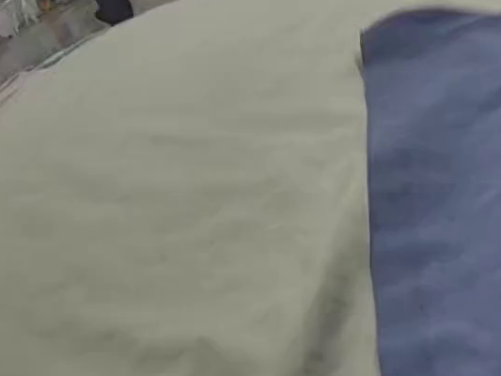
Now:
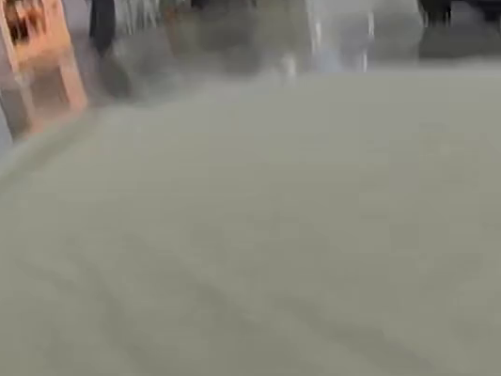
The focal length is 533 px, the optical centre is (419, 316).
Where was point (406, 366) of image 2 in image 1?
[329, 124]
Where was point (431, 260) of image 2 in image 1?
[336, 64]
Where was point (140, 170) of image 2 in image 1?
[69, 99]
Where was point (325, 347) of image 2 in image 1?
[260, 135]
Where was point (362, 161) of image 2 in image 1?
[264, 27]
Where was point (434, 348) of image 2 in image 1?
[350, 109]
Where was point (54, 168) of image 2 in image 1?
out of view
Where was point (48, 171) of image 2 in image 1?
out of view
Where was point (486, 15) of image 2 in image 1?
out of view
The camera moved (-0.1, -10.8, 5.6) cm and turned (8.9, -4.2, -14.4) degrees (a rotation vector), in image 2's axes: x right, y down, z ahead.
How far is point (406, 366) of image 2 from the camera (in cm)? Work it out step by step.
In image 1: (329, 124)
Lens distortion: too large to triangulate
Depth ≈ 29.3 cm
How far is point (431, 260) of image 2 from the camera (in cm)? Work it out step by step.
In image 1: (336, 64)
Lens distortion: too large to triangulate
Depth ≈ 37.2 cm
